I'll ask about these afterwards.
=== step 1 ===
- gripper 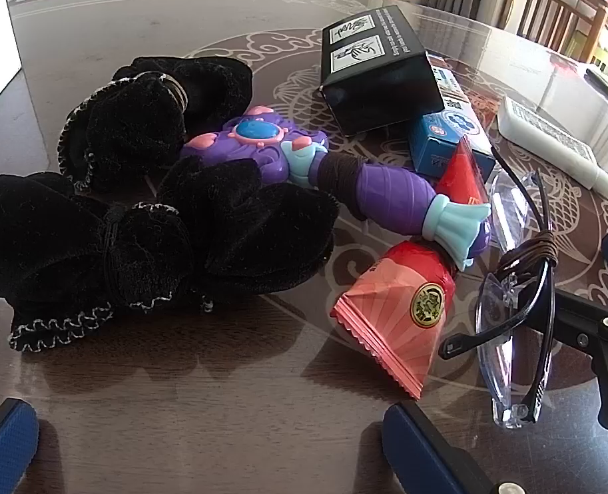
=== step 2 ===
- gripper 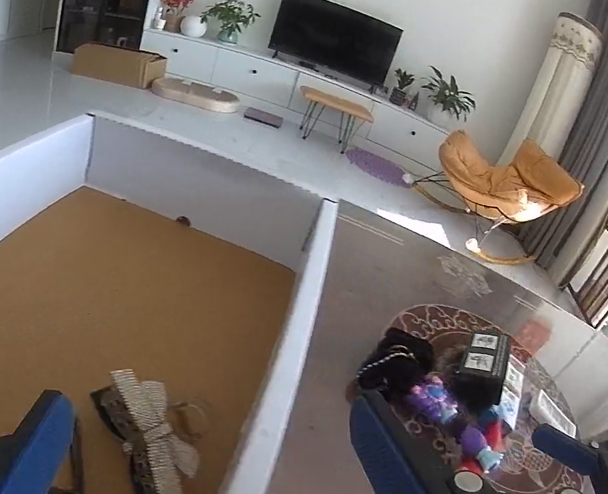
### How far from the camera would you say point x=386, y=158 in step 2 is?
Depth: 295.7 centimeters.

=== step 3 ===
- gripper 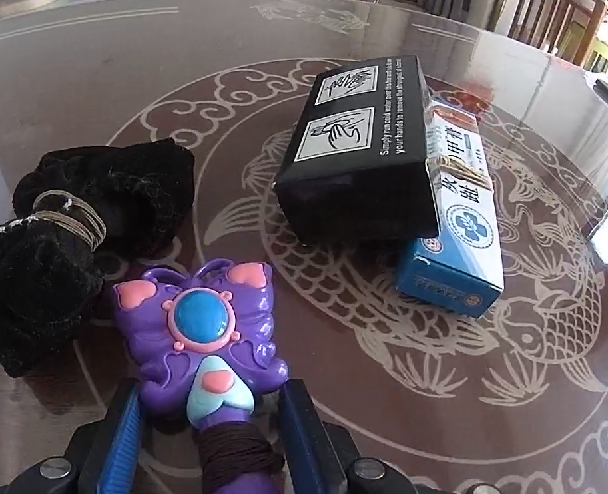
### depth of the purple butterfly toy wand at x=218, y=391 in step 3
10.2 centimeters from the camera.

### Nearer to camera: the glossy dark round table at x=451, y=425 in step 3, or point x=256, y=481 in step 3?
point x=256, y=481 in step 3

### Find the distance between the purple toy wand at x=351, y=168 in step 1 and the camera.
The purple toy wand at x=351, y=168 in step 1 sits about 14.8 centimeters away.

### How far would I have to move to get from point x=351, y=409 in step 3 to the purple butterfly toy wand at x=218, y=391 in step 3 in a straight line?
5.2 centimeters or so.

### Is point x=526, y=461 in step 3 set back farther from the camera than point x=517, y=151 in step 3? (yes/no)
No.

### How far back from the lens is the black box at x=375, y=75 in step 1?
The camera is 18.5 centimeters from the black box at x=375, y=75 in step 1.

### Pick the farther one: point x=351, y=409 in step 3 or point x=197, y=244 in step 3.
Probably point x=197, y=244 in step 3.

